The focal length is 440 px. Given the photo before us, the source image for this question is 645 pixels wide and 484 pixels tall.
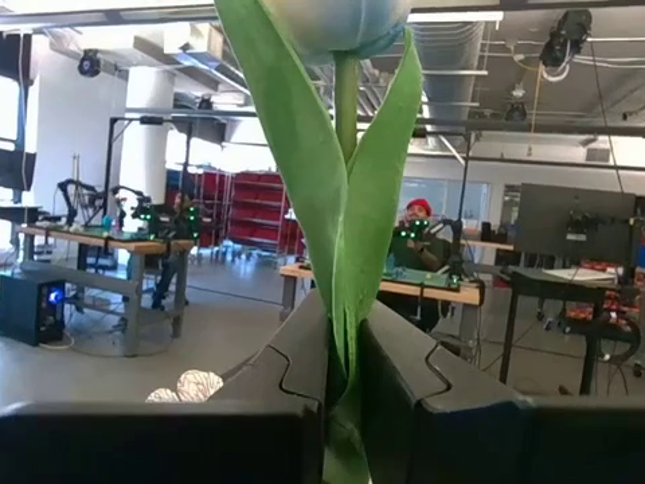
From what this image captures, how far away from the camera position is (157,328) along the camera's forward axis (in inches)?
143.14

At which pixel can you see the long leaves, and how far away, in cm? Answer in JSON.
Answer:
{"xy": [380, 202], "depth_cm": 9.1}

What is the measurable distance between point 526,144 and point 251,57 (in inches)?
214.91

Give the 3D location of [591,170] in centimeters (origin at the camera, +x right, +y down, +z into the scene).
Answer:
(299.4, -80.3, 493.9)

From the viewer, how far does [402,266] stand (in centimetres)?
295.1

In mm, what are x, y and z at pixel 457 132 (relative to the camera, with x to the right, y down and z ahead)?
(1461, -1192, 4784)

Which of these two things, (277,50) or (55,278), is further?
(55,278)

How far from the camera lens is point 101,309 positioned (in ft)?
11.106

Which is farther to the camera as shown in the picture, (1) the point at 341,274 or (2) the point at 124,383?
(2) the point at 124,383

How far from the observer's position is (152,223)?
3.230m

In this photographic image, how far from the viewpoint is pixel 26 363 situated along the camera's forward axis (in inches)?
107.06

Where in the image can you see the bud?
(333,16)

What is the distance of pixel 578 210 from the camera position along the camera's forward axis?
8.862ft

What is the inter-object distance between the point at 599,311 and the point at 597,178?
9.300 feet

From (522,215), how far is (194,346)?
2530 mm

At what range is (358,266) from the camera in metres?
0.091

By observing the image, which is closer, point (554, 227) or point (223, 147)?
point (554, 227)

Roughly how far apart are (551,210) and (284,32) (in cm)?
299.8

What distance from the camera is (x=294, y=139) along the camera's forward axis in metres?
0.086
